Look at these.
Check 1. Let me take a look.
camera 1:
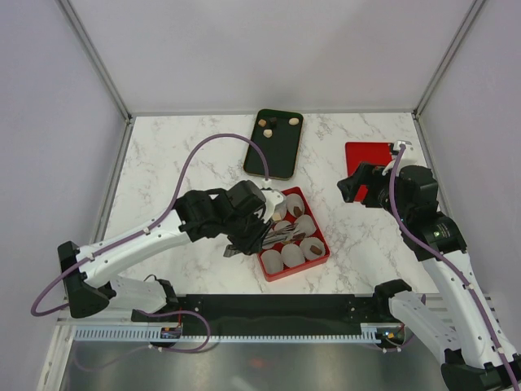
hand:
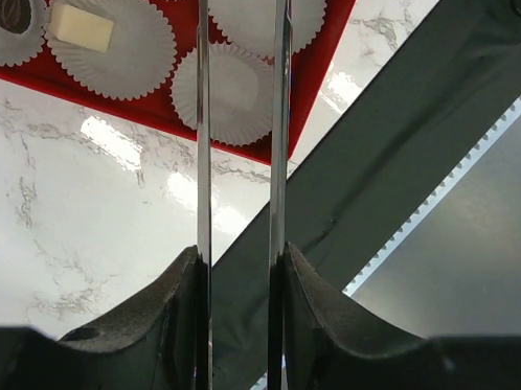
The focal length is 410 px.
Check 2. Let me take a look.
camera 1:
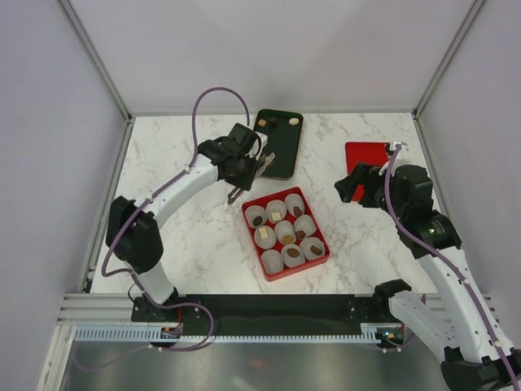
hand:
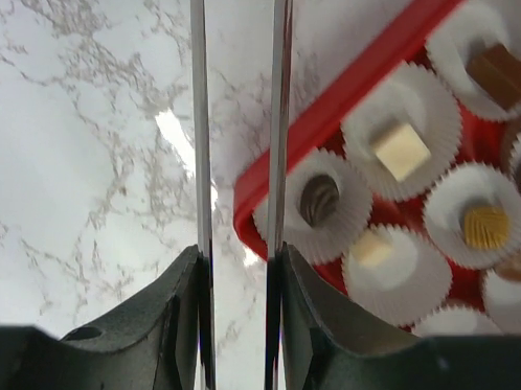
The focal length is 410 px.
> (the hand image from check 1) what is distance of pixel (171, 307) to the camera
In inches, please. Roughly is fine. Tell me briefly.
Pixel (171, 307) has a depth from the camera of 3in.
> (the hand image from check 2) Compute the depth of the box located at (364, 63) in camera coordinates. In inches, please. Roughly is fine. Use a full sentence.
Judging by eye, the box located at (364, 63) is 9in from the camera.
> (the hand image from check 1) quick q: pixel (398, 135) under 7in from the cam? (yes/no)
no
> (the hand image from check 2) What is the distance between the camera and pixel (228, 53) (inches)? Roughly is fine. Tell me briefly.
The depth at pixel (228, 53) is 10in.
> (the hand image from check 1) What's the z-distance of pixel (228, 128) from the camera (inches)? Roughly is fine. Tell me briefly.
The z-distance from the camera to pixel (228, 128) is 11in.
